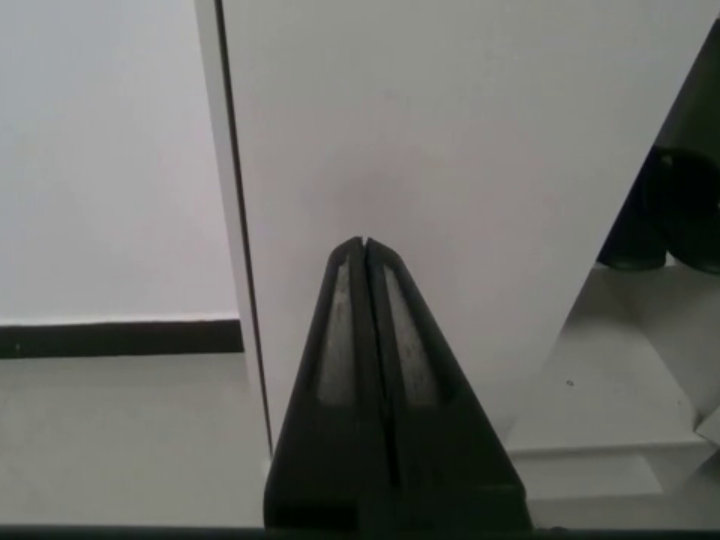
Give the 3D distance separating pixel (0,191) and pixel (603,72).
approximately 26.7 in
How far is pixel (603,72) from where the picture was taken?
approximately 11.2 in
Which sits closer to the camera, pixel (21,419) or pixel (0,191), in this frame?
pixel (0,191)
